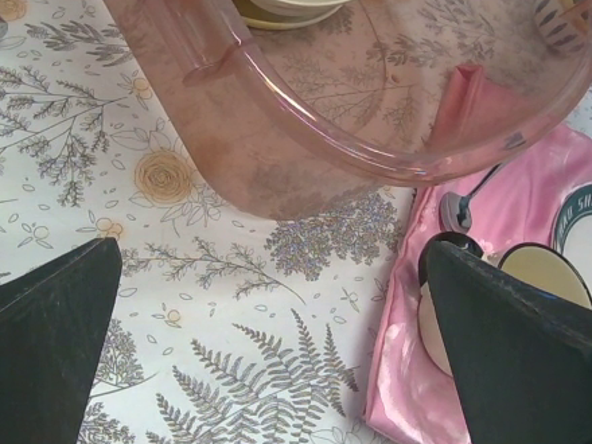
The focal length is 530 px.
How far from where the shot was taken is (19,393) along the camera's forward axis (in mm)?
94

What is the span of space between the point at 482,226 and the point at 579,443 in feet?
1.310

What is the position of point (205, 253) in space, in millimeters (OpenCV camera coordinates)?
(-60, 21, 350)

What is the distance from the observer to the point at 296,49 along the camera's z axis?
436mm

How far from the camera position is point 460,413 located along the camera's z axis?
0.384m

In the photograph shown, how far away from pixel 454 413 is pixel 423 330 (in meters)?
0.060

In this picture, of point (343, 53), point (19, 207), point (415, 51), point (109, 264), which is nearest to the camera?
point (109, 264)

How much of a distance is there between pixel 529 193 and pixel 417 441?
0.262 m

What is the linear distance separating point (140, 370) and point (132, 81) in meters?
0.195

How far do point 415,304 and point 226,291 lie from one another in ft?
0.464

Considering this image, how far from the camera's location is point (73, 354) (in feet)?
0.387

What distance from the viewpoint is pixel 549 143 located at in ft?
1.694

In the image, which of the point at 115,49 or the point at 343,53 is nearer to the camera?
the point at 115,49

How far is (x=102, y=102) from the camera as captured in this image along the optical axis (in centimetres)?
35.0

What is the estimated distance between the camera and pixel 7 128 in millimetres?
318

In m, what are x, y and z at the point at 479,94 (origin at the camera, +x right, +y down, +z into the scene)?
(0.165, -0.115, 0.474)

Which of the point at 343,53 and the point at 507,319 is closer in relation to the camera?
the point at 507,319

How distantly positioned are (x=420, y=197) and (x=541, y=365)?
34.8 cm

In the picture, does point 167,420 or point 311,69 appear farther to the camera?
point 311,69

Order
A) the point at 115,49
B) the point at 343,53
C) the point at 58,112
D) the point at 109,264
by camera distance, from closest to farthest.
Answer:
the point at 109,264 < the point at 58,112 < the point at 115,49 < the point at 343,53

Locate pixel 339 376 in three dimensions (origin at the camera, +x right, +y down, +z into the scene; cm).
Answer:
(2.9, 10.4, 36.5)

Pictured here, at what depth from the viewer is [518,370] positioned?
0.098 meters

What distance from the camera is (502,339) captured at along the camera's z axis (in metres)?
0.104
